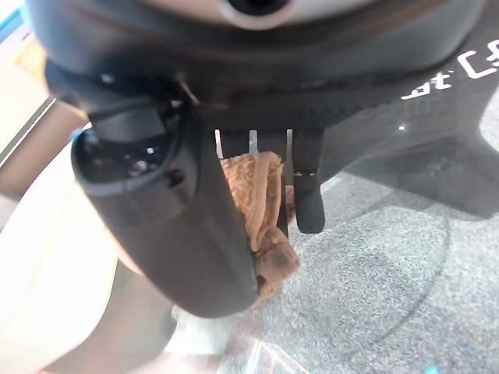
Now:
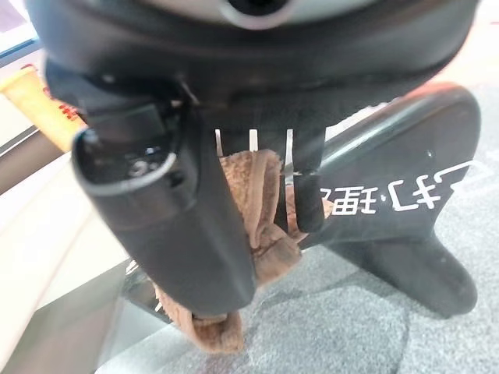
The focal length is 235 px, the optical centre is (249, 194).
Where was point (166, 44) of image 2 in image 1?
on the gripper
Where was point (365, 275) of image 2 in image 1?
[400, 194]
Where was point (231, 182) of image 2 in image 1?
moved
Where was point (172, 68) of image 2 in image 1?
on the gripper
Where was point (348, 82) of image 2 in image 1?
on the gripper
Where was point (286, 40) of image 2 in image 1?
on the gripper
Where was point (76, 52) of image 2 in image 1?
on the gripper
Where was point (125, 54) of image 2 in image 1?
on the gripper
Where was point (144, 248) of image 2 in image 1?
on the gripper
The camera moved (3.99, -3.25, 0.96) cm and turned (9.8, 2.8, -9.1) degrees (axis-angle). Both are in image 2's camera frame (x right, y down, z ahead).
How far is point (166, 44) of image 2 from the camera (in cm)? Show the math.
Same point in image 1: it moves with the camera, so can't triangulate
Depth ≈ 4.9 cm
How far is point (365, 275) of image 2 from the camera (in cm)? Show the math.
Same point in image 1: (400, 194)
Lens distortion: small
Corrected for the turn = (400, 194) rotated by (-9.8, -2.8, 9.1) degrees = (382, 257)
Parallax in y = 257 − 275 = -18 px
Pixels from centre = 257 − 194 = 63 px
Depth = (focal length × move down − pixels from centre × move ahead) ÷ parallax = (235 × (-3.25) − 63 × 0.96) ÷ (-18) = (-763.75 − 60.48) ÷ (-18) = -824.23 ÷ (-18) = 45.8 cm
